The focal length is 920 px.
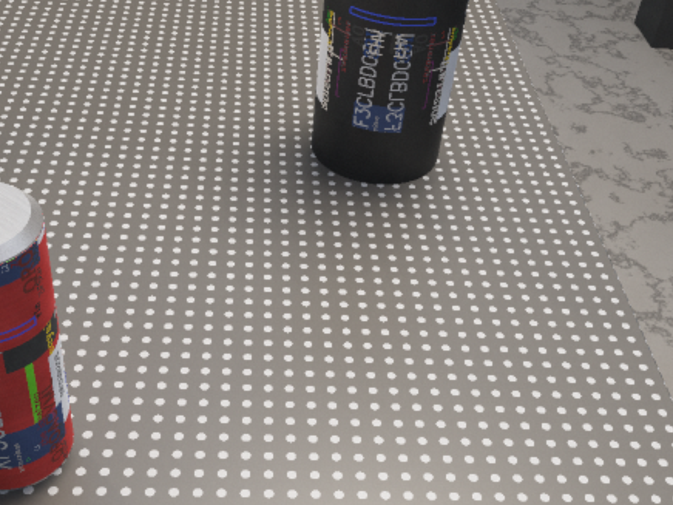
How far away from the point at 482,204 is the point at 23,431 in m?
0.334

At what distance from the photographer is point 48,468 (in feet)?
1.311

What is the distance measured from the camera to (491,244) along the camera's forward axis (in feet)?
1.868

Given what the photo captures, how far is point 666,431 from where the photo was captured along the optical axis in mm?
464

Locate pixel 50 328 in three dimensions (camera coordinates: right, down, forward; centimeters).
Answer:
(-11.3, 3.0, 36.2)

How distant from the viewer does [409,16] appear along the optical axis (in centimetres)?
53.4

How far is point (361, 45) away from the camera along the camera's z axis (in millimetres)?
551

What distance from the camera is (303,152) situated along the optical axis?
62.9 cm

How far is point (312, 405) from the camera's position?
0.455 metres

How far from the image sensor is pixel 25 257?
329 mm

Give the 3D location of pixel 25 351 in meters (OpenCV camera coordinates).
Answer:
(-0.120, 0.038, 0.352)

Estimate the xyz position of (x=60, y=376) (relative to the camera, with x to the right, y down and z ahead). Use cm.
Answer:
(-11.6, 5.2, 38.4)

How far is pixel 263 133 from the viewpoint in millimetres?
643
